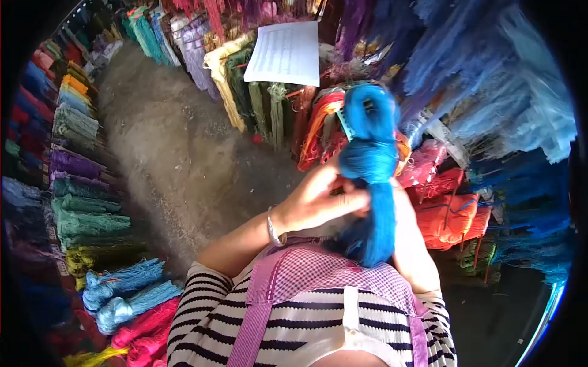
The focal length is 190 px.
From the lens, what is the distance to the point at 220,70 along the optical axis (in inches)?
23.31

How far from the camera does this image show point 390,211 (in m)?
0.20

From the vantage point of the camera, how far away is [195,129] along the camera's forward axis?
1446 mm

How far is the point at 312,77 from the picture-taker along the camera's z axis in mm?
467

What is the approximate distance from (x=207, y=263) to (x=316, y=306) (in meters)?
0.21

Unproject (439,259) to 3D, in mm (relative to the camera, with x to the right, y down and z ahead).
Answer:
(620, 309, 565)

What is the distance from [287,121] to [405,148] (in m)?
0.50

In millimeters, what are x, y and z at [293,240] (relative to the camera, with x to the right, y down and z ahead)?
(8, 155, 512)

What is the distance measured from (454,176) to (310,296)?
1.678 feet

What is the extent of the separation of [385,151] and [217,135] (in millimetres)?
1500

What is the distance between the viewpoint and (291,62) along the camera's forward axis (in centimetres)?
48.7

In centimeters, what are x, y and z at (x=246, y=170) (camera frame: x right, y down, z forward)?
(-33.8, -11.1, 140.2)

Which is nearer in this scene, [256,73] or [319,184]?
[319,184]

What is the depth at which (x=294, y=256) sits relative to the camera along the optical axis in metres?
0.25

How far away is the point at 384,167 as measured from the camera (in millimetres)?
176

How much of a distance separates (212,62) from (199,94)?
1.28 metres

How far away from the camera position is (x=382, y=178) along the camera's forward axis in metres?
0.18

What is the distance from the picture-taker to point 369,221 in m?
0.21

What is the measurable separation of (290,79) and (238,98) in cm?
33.8
